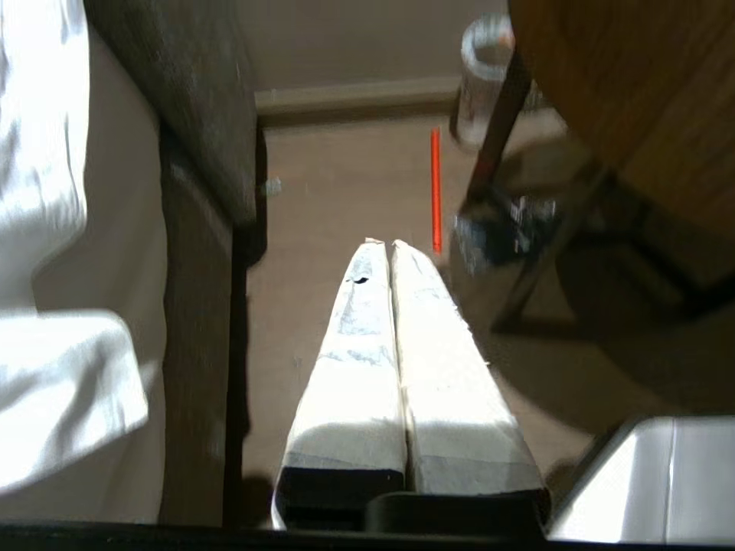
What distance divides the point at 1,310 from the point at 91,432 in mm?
70

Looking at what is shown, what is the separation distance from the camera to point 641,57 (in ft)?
0.828

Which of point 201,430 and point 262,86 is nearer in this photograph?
point 201,430

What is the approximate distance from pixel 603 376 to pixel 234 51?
0.685 meters

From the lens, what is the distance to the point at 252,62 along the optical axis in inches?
29.32

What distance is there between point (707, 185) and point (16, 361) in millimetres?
334

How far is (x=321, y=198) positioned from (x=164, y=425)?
0.520 meters

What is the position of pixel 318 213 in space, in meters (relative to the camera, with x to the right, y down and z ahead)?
(-0.081, -0.101, 0.817)

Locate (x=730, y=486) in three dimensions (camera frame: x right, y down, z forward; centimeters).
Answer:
(28.9, 16.9, 40.8)

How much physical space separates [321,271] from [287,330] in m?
0.108

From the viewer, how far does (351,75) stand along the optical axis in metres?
0.785

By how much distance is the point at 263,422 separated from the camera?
0.695 metres

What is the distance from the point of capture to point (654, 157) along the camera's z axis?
28.3 cm

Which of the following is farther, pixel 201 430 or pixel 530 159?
pixel 530 159

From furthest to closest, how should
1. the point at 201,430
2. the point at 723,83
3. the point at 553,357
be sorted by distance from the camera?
1. the point at 553,357
2. the point at 201,430
3. the point at 723,83

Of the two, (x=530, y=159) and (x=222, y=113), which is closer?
(x=222, y=113)

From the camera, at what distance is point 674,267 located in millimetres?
776

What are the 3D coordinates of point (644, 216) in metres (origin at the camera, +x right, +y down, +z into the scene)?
(0.447, -0.095, 0.826)

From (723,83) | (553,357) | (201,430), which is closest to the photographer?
(723,83)

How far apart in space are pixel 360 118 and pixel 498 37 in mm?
264

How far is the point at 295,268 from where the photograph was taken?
0.781 metres

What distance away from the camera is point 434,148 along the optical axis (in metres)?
0.864

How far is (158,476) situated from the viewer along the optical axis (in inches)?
13.66
